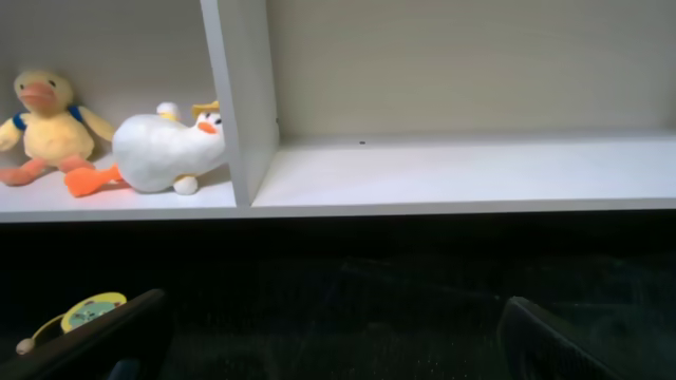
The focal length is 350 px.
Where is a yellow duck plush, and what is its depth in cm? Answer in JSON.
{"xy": [43, 116], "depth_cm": 38.1}
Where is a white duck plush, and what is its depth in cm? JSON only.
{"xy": [158, 153], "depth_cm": 33.0}
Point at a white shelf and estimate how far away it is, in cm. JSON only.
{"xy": [454, 173], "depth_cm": 36.7}
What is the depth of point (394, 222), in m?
0.44
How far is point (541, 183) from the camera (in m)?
0.34
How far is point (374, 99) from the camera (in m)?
0.47
